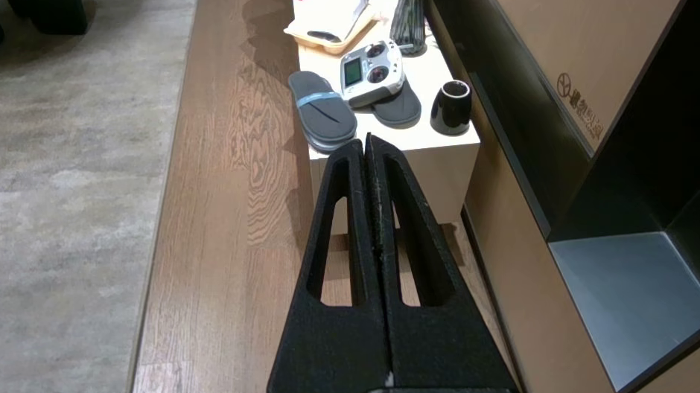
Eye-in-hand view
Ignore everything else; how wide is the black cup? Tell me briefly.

About 0.083 meters across.

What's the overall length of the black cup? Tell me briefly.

It's 0.121 meters long.

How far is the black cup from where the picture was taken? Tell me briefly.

That's 1.052 meters.

